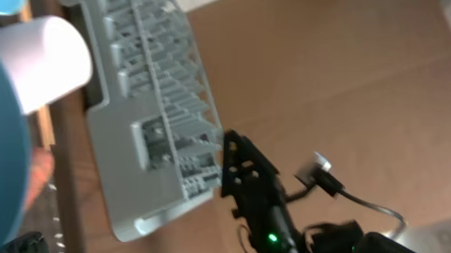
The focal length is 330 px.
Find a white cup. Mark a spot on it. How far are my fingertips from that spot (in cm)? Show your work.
Where the fingertips would meet: pixel (197, 249), depth ≈ 9.5 cm
White cup: pixel (41, 47), depth ≈ 23.4 cm
Ahead = object depth - fingertip depth = 23.4 - 9.5 = 13.9 cm
Right of the fingertips ≈ -11.3 cm
Down from the fingertips ≈ -9.5 cm
Total distance = √(ahead² + right² + down²) = √(13.9² + (-11.3)² + (-9.5)²) = 20.3 cm
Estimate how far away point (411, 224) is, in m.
0.855
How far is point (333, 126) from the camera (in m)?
0.936
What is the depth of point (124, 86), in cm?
41.9
